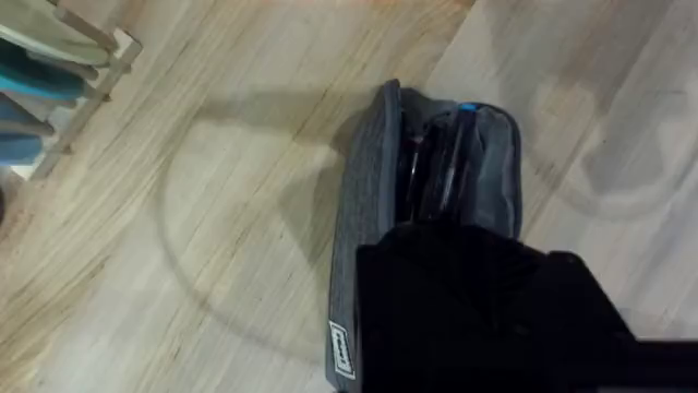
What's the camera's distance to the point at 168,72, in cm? 30.0
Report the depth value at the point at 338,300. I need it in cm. 26.8
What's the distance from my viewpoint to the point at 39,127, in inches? 10.7
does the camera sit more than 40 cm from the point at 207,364 No
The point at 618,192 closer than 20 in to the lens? Yes
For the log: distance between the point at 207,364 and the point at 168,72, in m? 0.226
